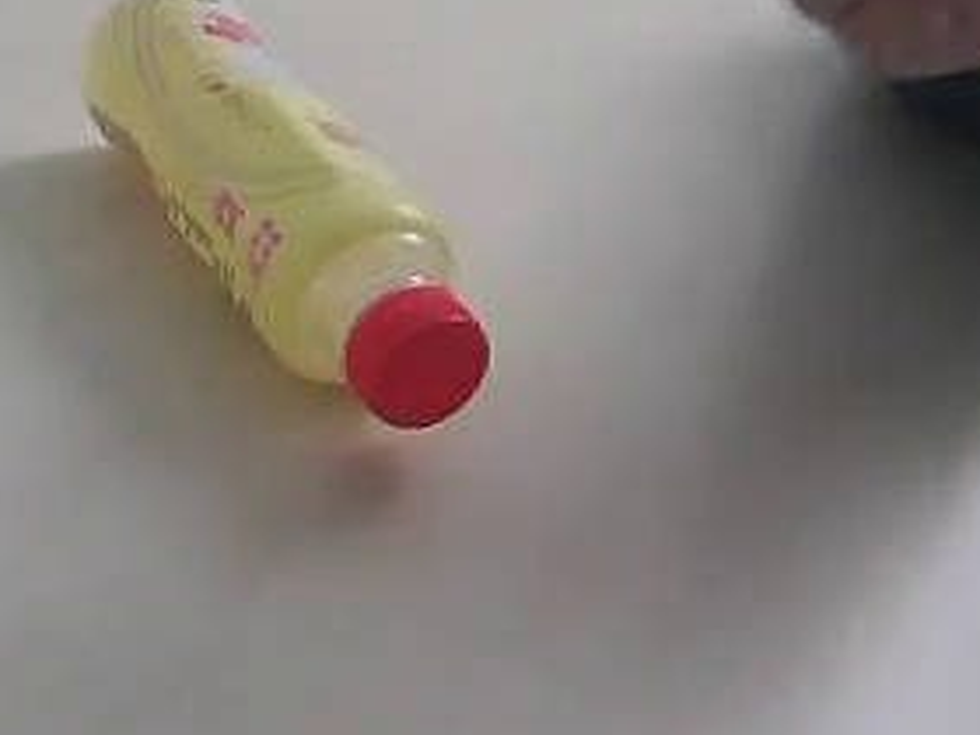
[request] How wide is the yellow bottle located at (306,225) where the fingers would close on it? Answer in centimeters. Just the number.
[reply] 5.9
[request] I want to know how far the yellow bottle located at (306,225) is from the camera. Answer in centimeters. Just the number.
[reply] 50.1
